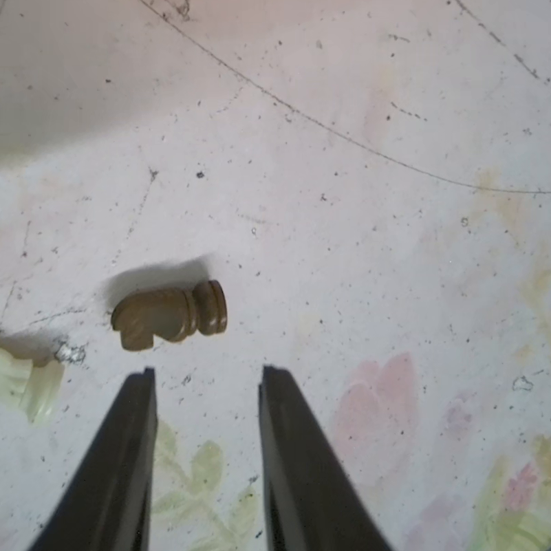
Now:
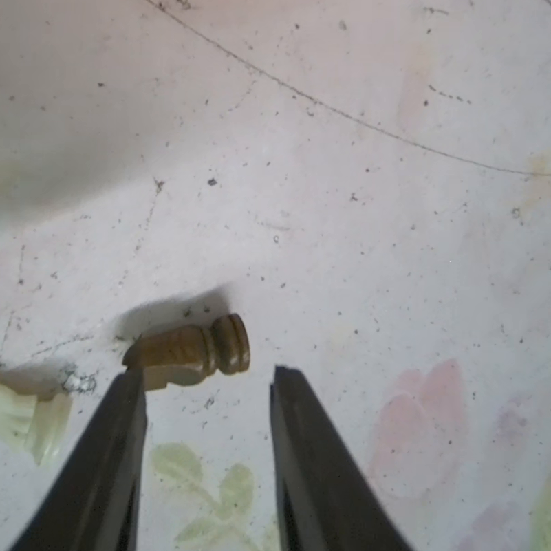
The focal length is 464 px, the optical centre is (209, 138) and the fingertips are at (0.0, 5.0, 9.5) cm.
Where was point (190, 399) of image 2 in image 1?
[169, 375]
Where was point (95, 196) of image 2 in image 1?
[96, 180]
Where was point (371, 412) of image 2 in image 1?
[332, 399]
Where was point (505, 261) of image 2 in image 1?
[454, 265]
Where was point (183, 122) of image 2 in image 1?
[177, 119]
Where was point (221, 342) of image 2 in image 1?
[202, 304]
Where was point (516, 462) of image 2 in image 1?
[461, 456]
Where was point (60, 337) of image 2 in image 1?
[56, 308]
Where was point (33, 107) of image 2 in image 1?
[47, 97]
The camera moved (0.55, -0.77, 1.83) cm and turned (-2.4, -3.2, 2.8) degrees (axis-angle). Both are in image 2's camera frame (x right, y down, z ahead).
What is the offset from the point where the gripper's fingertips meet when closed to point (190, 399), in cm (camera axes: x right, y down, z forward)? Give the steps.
Same point in image 1: (169, 375)
Lens distortion: small
Without the rotation = (169, 375) rotated by (2.4, 3.2, -2.8) degrees = (206, 351)
Parallax in y = 351 − 399 = -48 px
Pixels from centre = 351 − 138 = 213 px
Depth = (focal length × move down − pixels from centre × move ahead) / parallax = (464 × (-0.77) − 213 × 1.83) / (-48) = (-357.28 − 389.79) / (-48) = -747.07 / (-48) = 15.6 cm
Right of the camera ≈ -0.7 cm
Down from the camera ≈ 8.2 cm
Offset = (right, down, depth) − fingertips = (-0.7, 8.2, 15.6) − (0.0, 5.0, 9.5) = (-0.7, 3.2, 6.1) cm
Is that point where the fingertips would close? no
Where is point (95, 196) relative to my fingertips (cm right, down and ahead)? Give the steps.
Same point in image 1: (96, 180)
Lens distortion: small
Without the rotation = (96, 180) rotated by (2.4, 3.2, -2.8) degrees = (125, 165)
Parallax in y = 165 − 196 = -31 px
Pixels from centre = 165 − 138 = 27 px
Depth = (focal length × move down − pixels from centre × move ahead) / parallax = (464 × (-0.77) − 27 × 1.83) / (-31) = (-357.28 − 49.41) / (-31) = -406.69 / (-31) = 13.1 cm
Right of the camera = (x − centre x) × depth / focal length = (95 − 209) × 13.1 / 464 = -3.2 cm
Down from the camera = (y − centre y) × depth / focal length = (196 − 138) × 13.1 / 464 = 1.6 cm
Offset = (right, down, depth) − fingertips = (-3.2, 1.6, 13.1) − (0.0, 5.0, 9.5) = (-3.2, -3.4, 3.6) cm
Is that point where the fingertips would close? no
